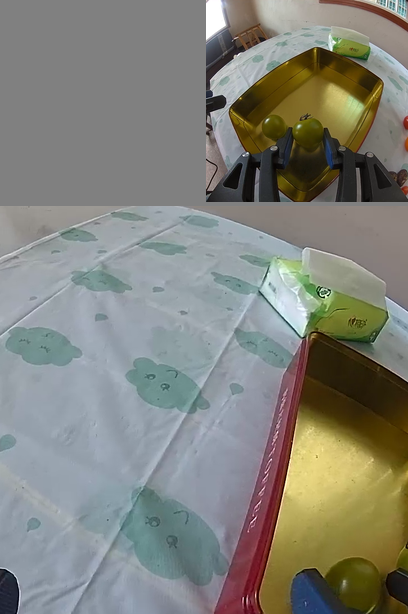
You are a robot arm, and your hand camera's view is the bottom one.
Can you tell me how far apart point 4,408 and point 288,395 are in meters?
0.190

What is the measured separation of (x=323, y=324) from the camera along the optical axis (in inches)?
13.91

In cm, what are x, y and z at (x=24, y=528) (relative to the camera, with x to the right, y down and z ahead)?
(-9.5, 6.1, 15.9)

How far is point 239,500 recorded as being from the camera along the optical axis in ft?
0.682

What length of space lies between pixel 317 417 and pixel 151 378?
138 mm

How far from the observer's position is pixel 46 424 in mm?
207

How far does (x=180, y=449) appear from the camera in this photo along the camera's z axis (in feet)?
0.723

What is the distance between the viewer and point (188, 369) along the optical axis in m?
0.275

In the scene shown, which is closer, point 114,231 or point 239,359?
point 239,359

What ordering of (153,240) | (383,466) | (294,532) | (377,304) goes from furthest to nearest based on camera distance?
(153,240) → (377,304) → (383,466) → (294,532)

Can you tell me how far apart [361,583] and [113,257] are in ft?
1.352

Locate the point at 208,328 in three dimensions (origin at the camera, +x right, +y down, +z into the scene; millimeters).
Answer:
(6, -77, 322)

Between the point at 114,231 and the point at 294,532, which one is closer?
the point at 294,532

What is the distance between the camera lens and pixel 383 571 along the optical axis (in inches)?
7.89

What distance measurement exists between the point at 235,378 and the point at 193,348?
0.147ft

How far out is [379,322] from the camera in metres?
0.377

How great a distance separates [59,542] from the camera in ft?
0.523

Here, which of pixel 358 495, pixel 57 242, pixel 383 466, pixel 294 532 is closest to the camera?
pixel 294 532

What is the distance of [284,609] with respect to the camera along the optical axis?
0.166m

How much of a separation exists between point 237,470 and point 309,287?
228 mm

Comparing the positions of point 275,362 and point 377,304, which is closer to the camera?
point 275,362

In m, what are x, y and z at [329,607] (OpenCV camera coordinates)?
(0.038, 0.053, 0.082)

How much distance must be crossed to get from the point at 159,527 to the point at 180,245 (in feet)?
1.352
